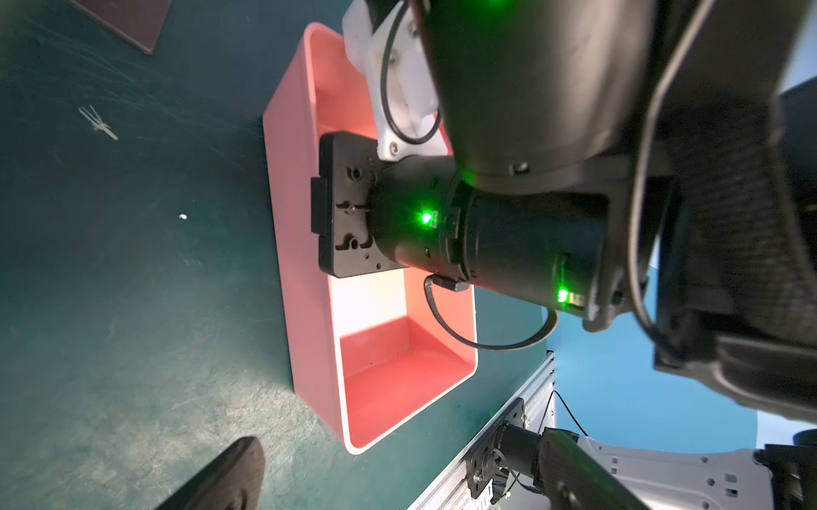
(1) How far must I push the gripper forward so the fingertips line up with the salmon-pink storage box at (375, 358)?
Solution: Approx. 0.154 metres.
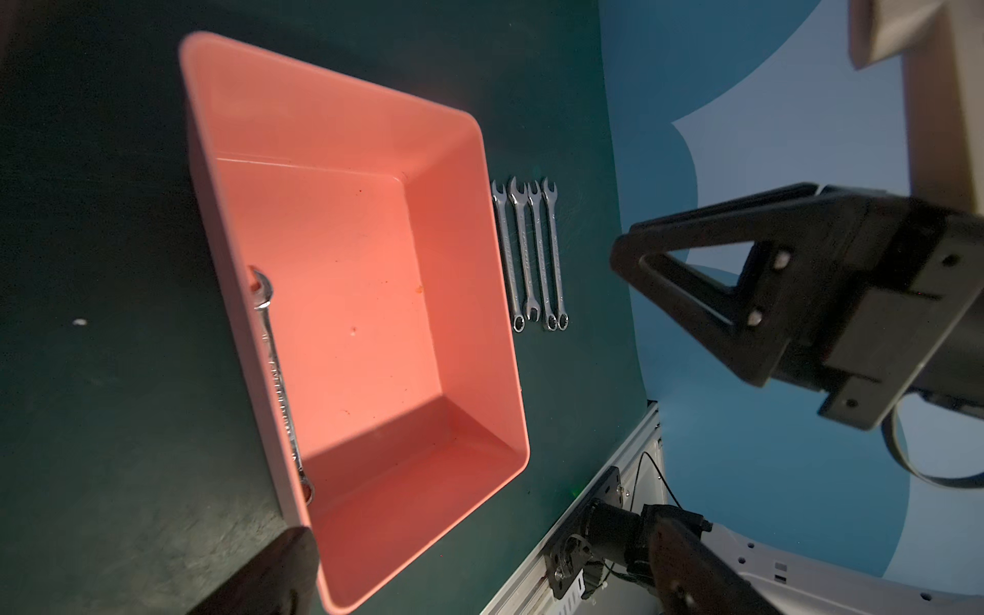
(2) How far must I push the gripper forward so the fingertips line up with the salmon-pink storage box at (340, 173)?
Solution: Approx. 0.195 metres.
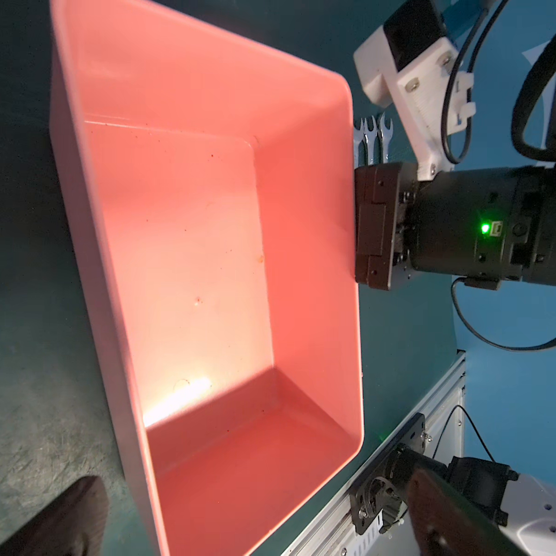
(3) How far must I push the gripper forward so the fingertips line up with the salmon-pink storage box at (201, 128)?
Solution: Approx. 0.167 metres.
